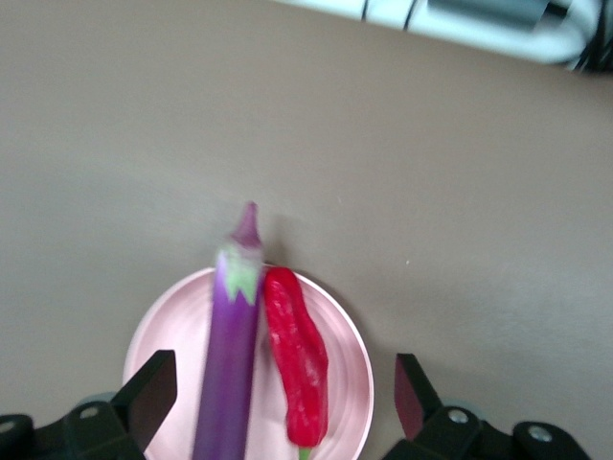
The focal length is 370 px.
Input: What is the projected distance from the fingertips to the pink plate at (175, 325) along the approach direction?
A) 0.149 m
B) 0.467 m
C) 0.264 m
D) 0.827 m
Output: A
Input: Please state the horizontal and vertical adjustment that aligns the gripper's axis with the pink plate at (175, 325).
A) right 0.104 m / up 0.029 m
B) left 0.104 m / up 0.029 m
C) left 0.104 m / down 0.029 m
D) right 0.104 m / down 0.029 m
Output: C
